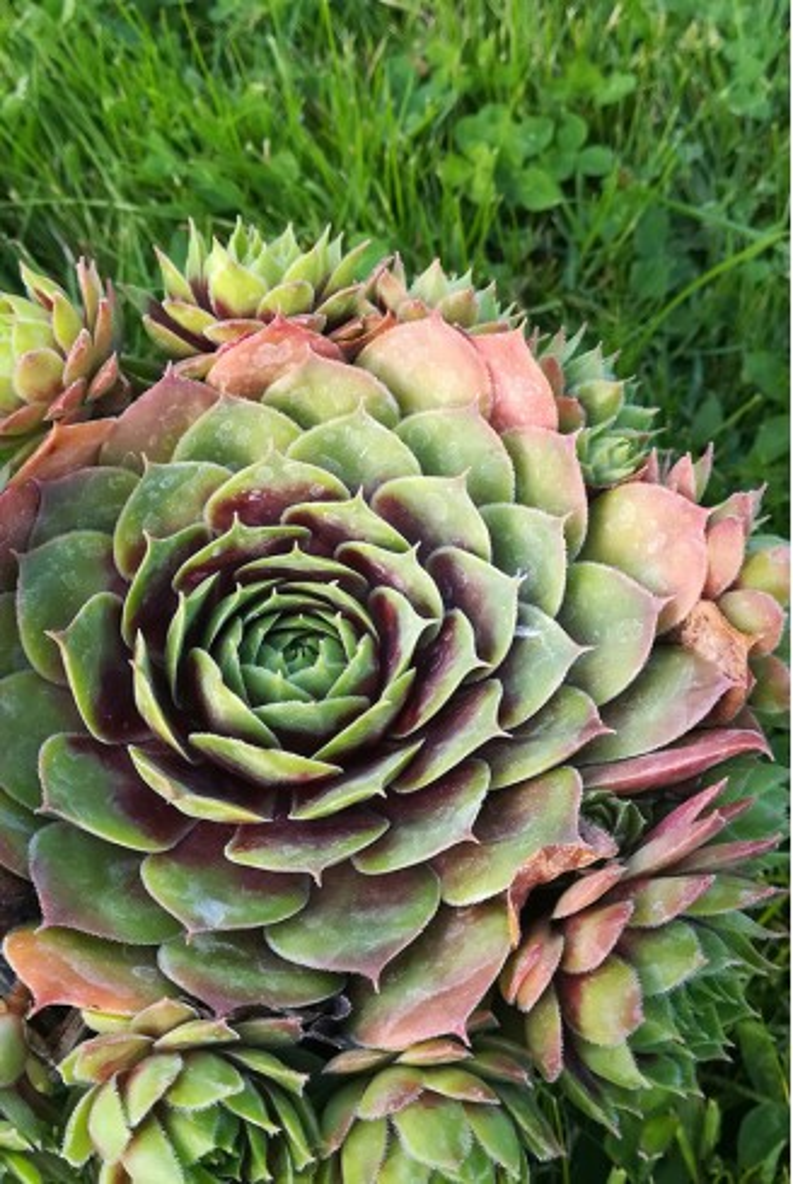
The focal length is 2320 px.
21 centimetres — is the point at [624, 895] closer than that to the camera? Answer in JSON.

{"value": false}

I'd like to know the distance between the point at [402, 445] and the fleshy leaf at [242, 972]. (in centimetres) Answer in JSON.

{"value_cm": 9.5}

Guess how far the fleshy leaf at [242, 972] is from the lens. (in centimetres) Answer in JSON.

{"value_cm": 38.0}

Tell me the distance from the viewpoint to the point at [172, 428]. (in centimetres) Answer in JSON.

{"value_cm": 41.0}

